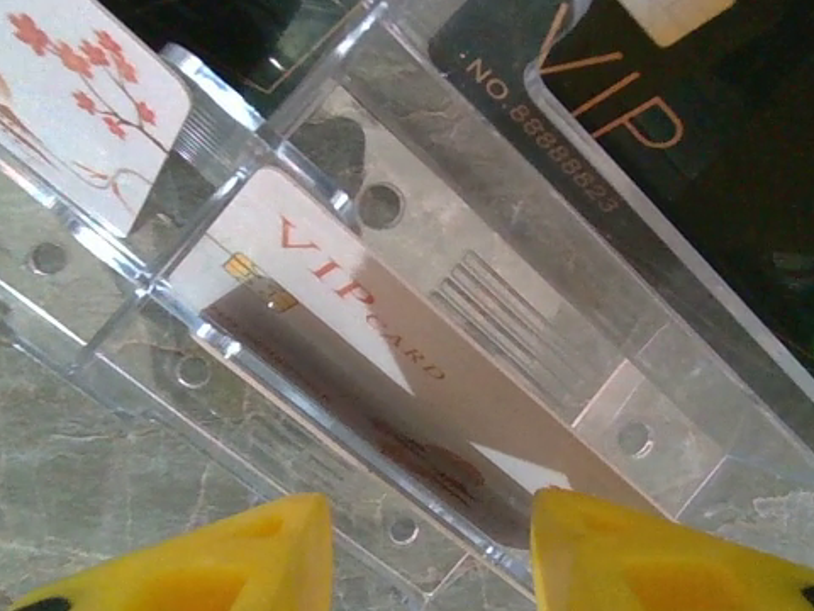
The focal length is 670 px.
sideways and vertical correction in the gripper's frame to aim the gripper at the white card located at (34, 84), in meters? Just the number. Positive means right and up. (-0.05, 0.06)
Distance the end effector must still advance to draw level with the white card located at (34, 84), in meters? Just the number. 0.02
